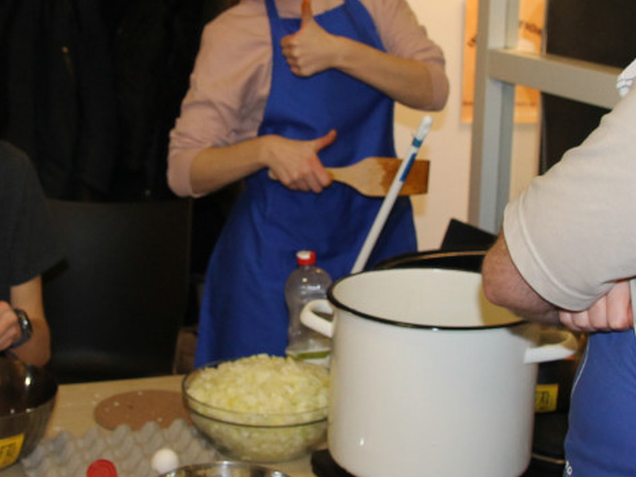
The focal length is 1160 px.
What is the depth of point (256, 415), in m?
1.755
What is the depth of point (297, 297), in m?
2.219
